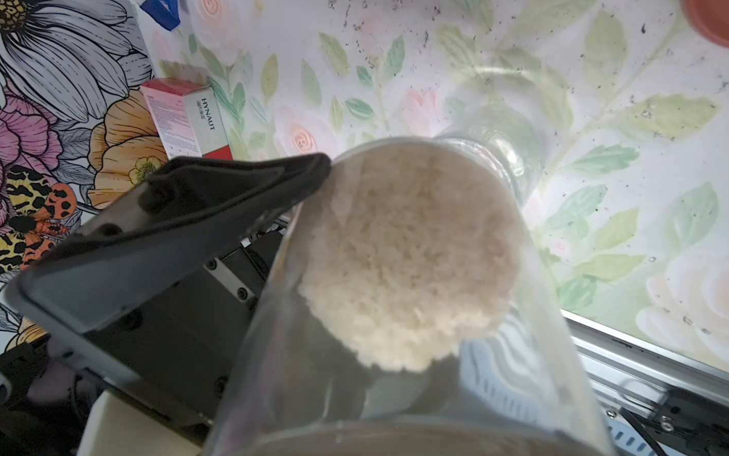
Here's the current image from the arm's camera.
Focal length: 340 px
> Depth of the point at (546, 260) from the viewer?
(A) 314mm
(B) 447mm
A
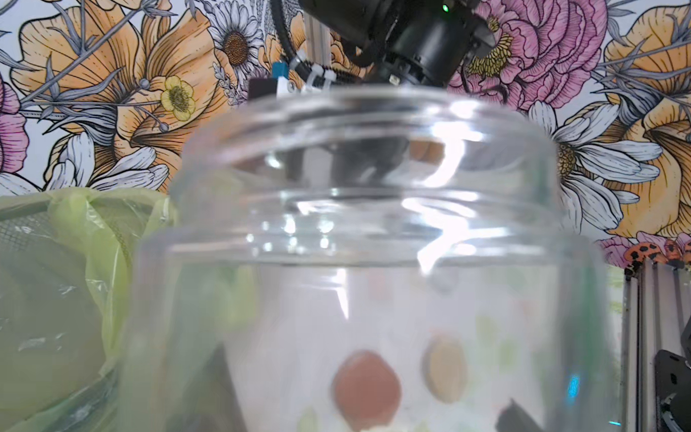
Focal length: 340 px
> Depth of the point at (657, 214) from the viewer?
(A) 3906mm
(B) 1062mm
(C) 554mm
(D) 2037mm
C
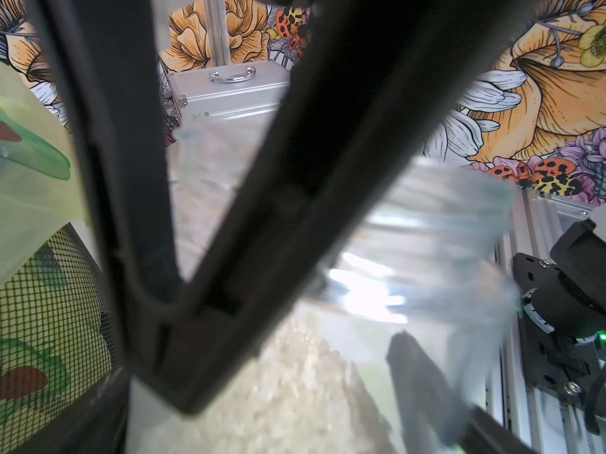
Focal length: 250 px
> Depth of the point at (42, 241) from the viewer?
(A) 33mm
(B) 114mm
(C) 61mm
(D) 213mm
B
